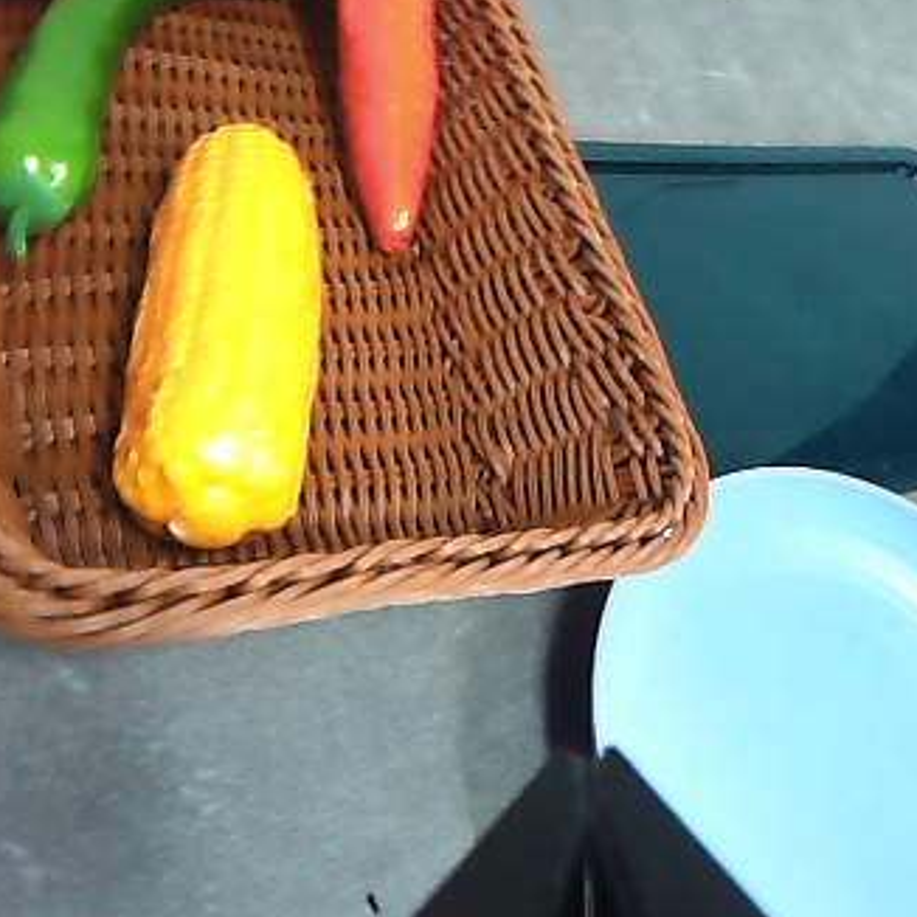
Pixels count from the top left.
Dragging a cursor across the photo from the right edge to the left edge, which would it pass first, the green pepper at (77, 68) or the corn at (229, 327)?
the corn
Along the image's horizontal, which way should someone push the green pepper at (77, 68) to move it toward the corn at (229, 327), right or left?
right
